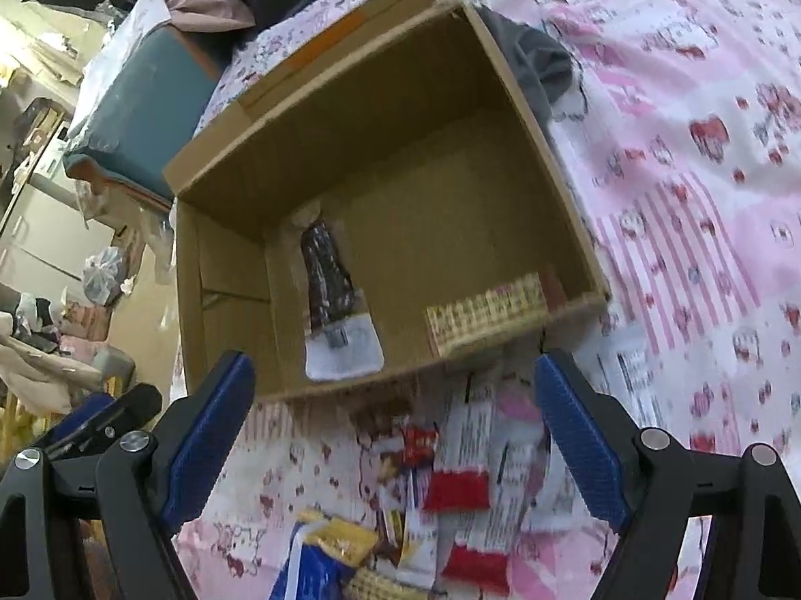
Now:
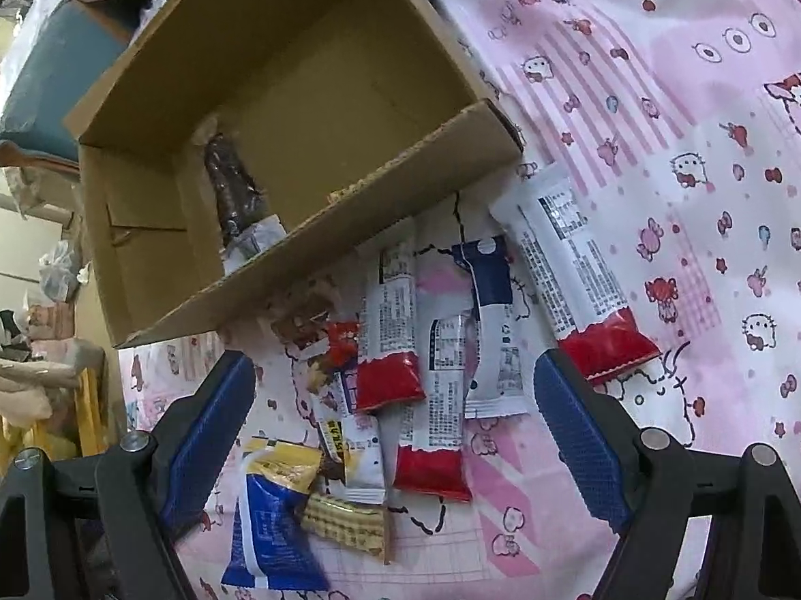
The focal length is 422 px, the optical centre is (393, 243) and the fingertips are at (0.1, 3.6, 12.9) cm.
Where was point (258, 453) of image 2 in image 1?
[314, 526]
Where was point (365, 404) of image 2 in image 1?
[433, 505]
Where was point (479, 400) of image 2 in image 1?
[534, 516]
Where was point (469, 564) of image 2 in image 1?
out of view
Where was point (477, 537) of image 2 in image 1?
out of view
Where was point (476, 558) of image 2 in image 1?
out of view
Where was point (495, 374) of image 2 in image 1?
[553, 498]
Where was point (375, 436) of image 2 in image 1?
[435, 530]
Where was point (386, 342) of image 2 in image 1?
[464, 457]
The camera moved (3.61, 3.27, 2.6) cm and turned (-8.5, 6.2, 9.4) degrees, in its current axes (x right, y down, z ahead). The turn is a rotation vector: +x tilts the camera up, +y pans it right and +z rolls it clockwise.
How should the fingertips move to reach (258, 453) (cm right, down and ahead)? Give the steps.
Match in image 1: (314, 526)
Lens distortion: too large to triangulate
Estimated depth ≈ 24.1 cm
Right of the camera ≈ -8.9 cm
Down from the camera ≈ 13.8 cm
Offset = (right, down, depth) − fingertips = (-8.9, 13.8, 24.1) − (0.1, 3.6, 12.9) = (-9.0, 10.2, 11.2) cm
Between the fingers? no
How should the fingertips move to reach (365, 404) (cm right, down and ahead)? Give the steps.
Match in image 1: (433, 505)
Lens distortion: too large to triangulate
Estimated depth ≈ 20.3 cm
Right of the camera ≈ -1.5 cm
Down from the camera ≈ 8.2 cm
Offset = (right, down, depth) − fingertips = (-1.5, 8.2, 20.3) − (0.1, 3.6, 12.9) = (-1.6, 4.6, 7.4) cm
Between the fingers? no
